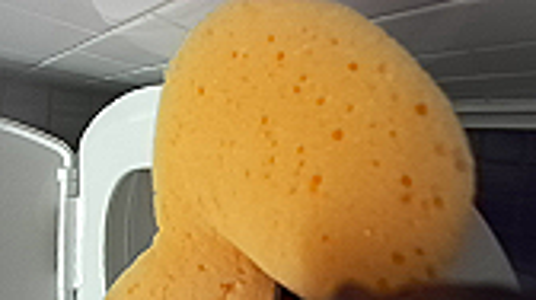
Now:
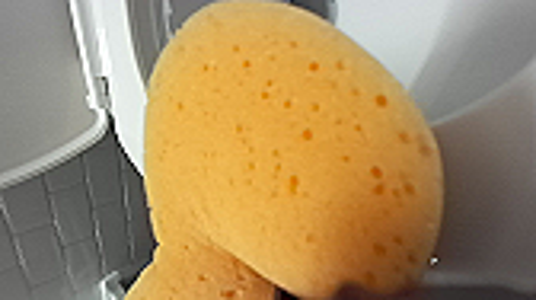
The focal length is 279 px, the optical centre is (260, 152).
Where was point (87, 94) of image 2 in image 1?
[57, 295]
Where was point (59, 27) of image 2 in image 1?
[46, 240]
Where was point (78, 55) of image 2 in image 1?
[56, 261]
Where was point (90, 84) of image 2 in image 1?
[62, 288]
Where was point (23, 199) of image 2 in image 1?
out of view
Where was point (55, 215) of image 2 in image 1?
out of view
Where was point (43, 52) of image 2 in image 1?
[26, 263]
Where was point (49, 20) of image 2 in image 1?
[39, 236]
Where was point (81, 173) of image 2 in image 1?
out of view
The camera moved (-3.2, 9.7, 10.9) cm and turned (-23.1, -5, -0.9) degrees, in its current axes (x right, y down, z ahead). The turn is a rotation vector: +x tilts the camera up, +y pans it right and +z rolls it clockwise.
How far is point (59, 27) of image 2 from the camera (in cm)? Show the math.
In image 1: (46, 240)
Lens distortion: small
Without the rotation = (46, 240) rotated by (23.1, 5, 0.9) degrees = (89, 120)
Shift in y = 120 - 27 = 93 px
Pixels from centre = 120 - 152 = -32 px
Depth = (focal length * move down - pixels from centre * move ahead) / shift = (279 * 9.7 - (-32) * 10.9) / 93 = (2706.3 - (-348.8)) / 93 = 3055.1 / 93 = 32.9 cm
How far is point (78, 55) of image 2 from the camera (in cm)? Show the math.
In image 1: (56, 261)
Lens distortion: small
Without the rotation = (56, 261) rotated by (23.1, 5, 0.9) degrees = (102, 138)
Shift in y = 138 - 55 = 83 px
Pixels from centre = 138 - 152 = -14 px
Depth = (focal length * move down - pixels from centre * move ahead) / shift = (279 * 9.7 - (-14) * 10.9) / 83 = (2706.3 - (-152.6)) / 83 = 2858.9 / 83 = 34.4 cm
